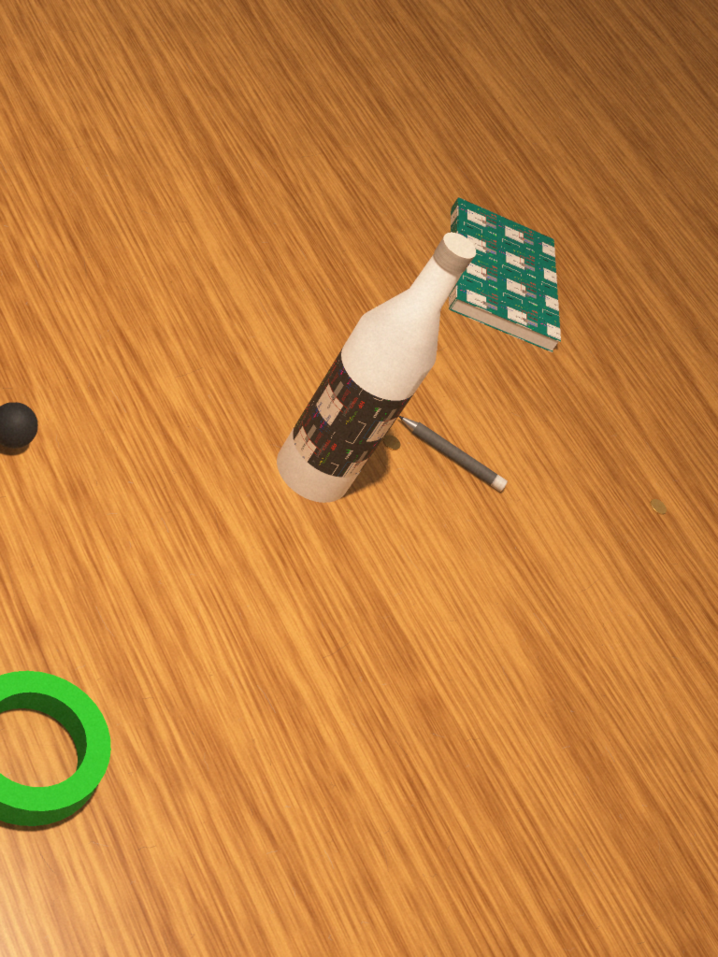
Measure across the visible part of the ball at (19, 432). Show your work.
Actual size: about 3.8 cm
Opposite edges: (19, 403), (19, 448)
Size in the image = 448 - 403 = 45 px
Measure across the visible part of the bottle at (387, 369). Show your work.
Actual size: about 7.5 cm
Opposite edges: (345, 343), (417, 387)
Size in the image = sqrt((417 - 345)^2 + (387 - 343)^2) = 84 px
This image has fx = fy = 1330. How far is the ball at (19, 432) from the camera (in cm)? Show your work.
Distance = focal length * actual size / size in the image = 1330 * 3.8 / 45 = 112.3 cm
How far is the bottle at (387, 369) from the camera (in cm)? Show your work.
Distance = focal length * actual size / size in the image = 1330 * 7.5 / 84 = 118.8 cm
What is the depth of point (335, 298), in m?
1.478
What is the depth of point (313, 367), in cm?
138.8
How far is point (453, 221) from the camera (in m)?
1.667
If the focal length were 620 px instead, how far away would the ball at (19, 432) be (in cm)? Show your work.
Distance = focal length * actual size / size in the image = 620 * 3.8 / 45 = 52.4 cm
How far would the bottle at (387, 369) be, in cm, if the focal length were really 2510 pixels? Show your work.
Distance = focal length * actual size / size in the image = 2510 * 7.5 / 84 = 224.1 cm
